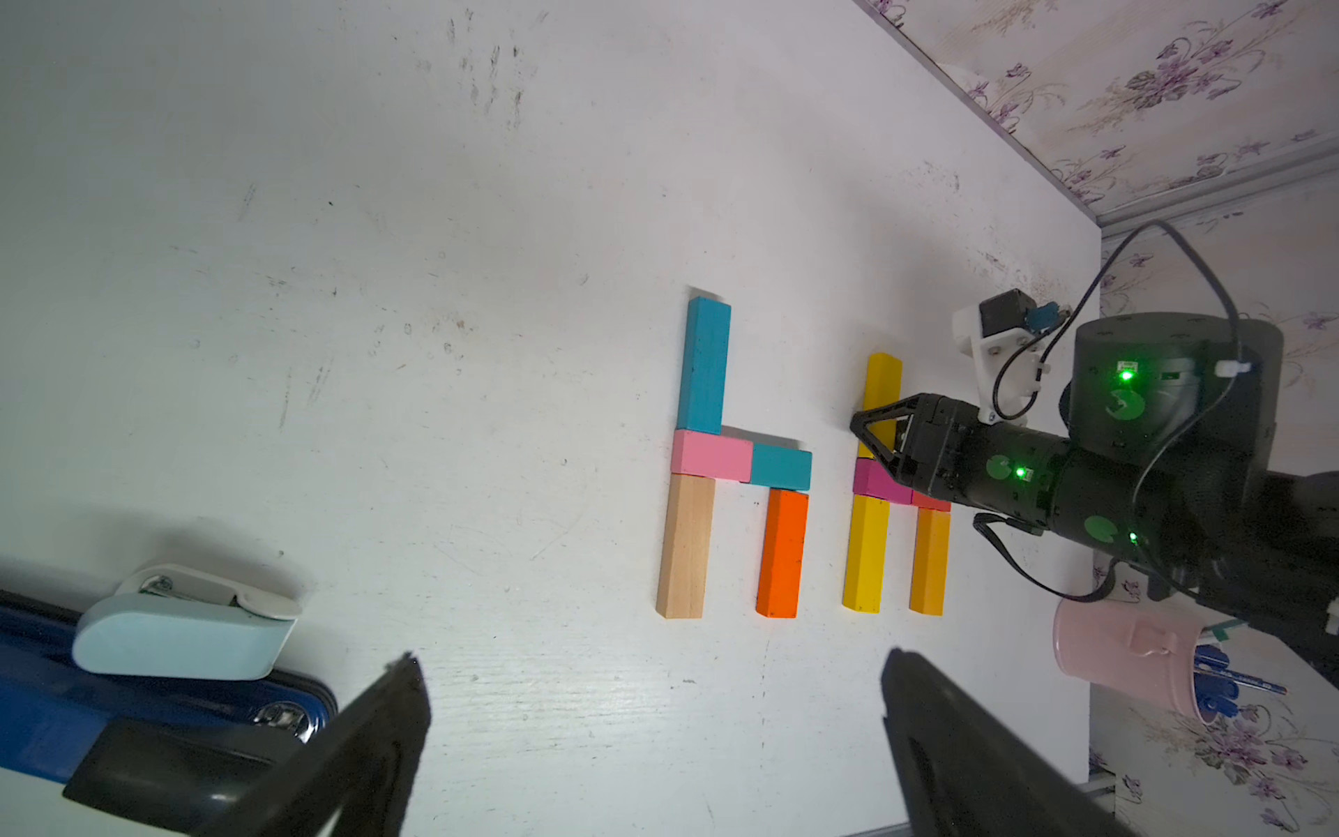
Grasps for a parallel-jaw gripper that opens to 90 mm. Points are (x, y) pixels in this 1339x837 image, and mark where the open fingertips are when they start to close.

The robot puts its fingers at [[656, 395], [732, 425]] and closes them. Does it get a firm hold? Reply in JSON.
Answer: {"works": true}

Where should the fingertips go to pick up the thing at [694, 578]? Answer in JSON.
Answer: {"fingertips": [[727, 506], [746, 416]]}

